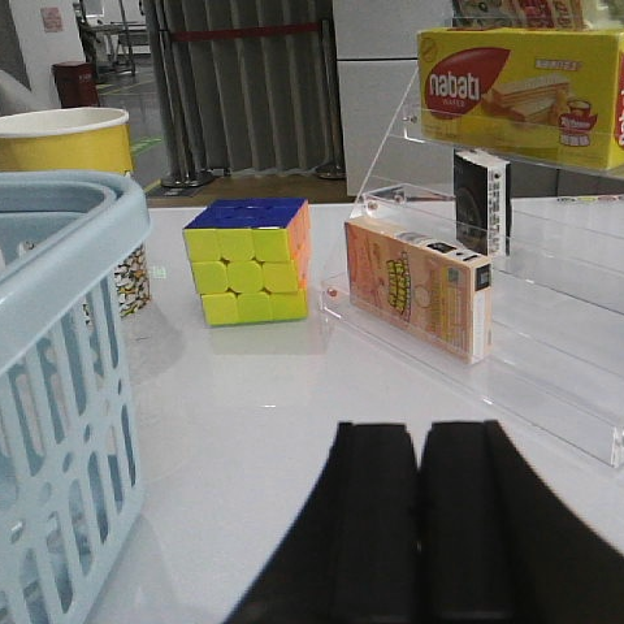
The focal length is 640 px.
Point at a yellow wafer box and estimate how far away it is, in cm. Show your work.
Pixel: (536, 92)
Opposite edges: (532, 154), (533, 29)
Apparent size = sqrt((533 - 532)**2 + (154 - 29)**2) = 125 px
True size ~ 8.9 cm
Distance = focal length * true size / apparent size = 640 * 8.9 / 125 = 45.6 cm
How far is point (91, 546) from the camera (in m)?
0.293
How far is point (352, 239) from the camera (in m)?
0.558
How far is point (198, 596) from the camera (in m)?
0.315
